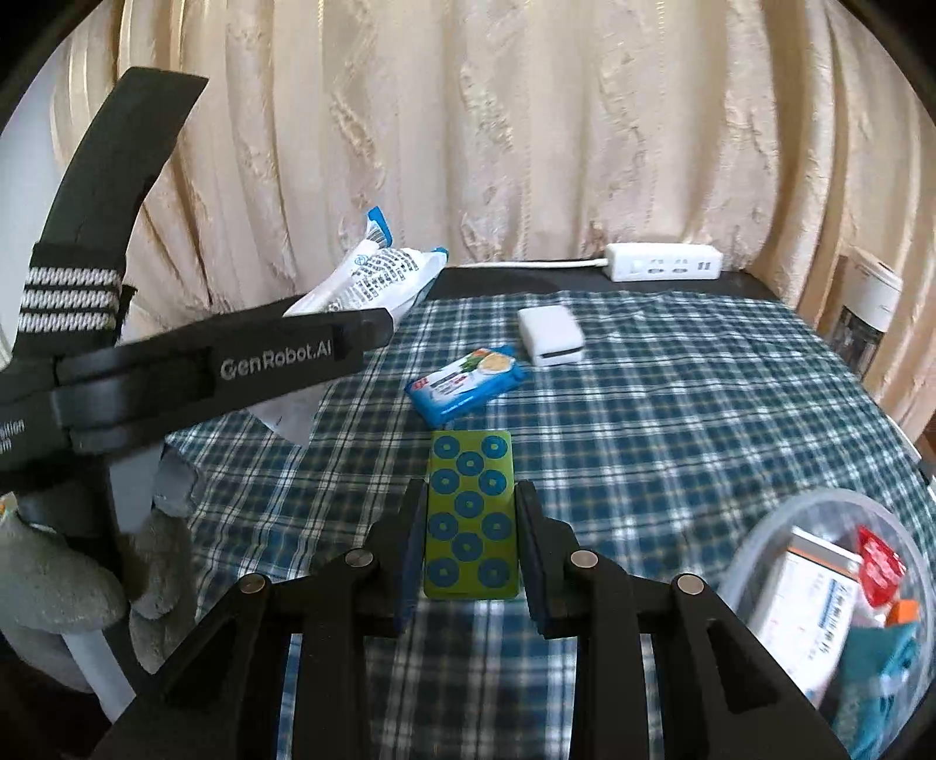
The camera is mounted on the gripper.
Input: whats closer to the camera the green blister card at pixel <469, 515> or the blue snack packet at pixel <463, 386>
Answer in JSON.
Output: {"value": "green blister card"}
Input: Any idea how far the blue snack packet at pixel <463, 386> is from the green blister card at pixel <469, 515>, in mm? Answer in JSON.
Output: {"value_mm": 166}
